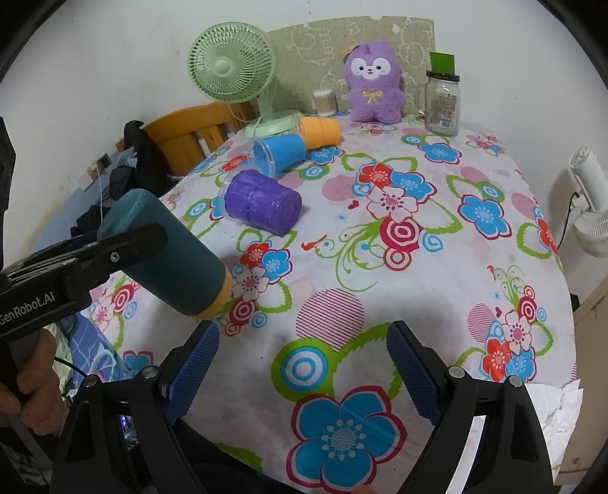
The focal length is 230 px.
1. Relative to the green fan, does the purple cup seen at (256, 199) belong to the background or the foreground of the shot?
the foreground
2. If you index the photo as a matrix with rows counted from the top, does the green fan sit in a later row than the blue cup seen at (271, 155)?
no
